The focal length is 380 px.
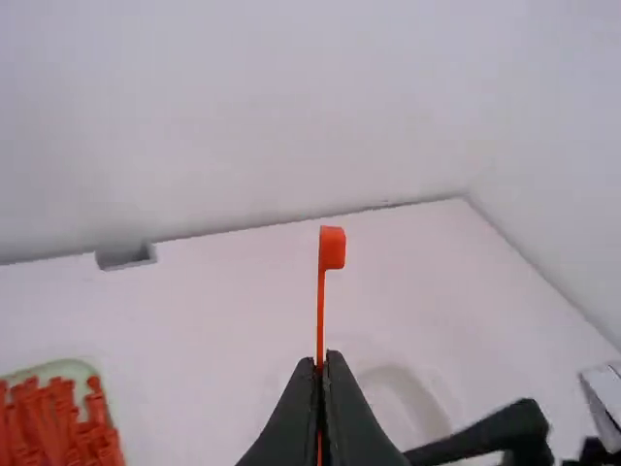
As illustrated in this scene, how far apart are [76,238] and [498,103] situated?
0.761 m

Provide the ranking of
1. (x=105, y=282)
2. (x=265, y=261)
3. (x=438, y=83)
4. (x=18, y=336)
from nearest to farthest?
1. (x=18, y=336)
2. (x=105, y=282)
3. (x=265, y=261)
4. (x=438, y=83)

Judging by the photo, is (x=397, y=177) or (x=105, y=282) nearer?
(x=105, y=282)

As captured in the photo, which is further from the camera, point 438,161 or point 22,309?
point 438,161

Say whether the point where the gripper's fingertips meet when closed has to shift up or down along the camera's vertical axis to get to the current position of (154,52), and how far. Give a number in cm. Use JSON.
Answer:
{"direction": "up", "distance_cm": 20.0}

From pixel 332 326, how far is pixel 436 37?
1.390 feet

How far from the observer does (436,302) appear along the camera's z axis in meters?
0.627

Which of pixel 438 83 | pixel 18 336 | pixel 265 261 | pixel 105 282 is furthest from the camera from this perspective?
pixel 438 83

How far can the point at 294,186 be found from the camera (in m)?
0.588

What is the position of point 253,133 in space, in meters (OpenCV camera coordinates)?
(-0.081, -0.128, 0.470)

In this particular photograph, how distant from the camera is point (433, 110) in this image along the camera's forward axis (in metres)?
0.644

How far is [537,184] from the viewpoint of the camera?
831 mm

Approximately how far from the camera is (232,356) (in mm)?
418

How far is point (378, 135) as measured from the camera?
61.2cm

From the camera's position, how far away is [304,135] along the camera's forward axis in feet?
1.707

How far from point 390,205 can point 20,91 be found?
2.114 feet

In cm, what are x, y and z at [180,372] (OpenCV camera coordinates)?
(-14.1, 13.8, 38.4)

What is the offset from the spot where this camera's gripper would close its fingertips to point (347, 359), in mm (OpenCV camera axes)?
(36, 120, 381)

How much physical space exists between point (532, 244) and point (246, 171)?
0.687 metres

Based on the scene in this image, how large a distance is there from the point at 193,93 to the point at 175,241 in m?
0.200

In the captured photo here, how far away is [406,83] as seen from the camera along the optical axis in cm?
55.9

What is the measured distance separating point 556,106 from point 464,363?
582 millimetres

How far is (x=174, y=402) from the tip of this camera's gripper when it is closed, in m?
0.326

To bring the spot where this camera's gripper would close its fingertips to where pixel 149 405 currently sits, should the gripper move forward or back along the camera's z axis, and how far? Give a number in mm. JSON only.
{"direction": "forward", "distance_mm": 256}

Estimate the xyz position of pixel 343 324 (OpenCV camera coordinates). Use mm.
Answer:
(33, 119, 513)

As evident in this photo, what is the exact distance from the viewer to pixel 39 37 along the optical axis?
0.941ft

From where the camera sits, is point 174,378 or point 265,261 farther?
point 265,261
